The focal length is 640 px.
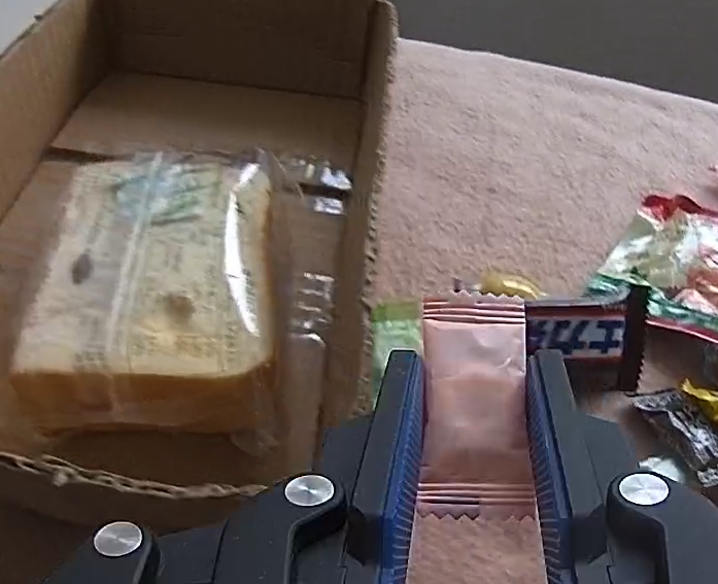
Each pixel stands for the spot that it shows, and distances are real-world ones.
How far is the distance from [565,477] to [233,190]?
0.16m

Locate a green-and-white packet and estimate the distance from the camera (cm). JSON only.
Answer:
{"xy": [684, 279], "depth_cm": 24.7}

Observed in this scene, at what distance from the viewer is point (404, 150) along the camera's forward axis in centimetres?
31.1

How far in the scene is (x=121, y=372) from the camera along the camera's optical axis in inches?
6.44

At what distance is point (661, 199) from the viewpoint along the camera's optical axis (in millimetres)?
301

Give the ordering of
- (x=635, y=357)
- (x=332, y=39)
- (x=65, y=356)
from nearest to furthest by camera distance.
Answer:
(x=65, y=356), (x=635, y=357), (x=332, y=39)

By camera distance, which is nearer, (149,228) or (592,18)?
(149,228)

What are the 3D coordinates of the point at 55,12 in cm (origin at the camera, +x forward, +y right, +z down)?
(25.7, -15.1, -12.4)

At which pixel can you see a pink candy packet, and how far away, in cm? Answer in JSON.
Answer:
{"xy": [473, 408], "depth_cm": 11.3}

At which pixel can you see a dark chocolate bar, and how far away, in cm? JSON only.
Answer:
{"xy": [581, 336], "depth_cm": 21.2}

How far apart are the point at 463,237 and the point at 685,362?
110 millimetres

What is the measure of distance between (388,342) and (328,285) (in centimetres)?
3.5

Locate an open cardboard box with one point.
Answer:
[365, 179]

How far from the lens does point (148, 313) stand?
17.6 cm

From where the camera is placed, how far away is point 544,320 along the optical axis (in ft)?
0.69

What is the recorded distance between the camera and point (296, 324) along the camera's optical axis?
0.23 m

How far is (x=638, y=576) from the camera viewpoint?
6.7 centimetres

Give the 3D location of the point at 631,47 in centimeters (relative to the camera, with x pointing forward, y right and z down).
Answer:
(76.6, 37.0, -33.3)

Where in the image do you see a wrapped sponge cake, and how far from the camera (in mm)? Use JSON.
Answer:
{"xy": [154, 289], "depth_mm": 182}

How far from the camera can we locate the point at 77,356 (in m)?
0.17

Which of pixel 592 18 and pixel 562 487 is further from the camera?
pixel 592 18

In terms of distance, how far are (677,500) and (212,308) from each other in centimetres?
13.8
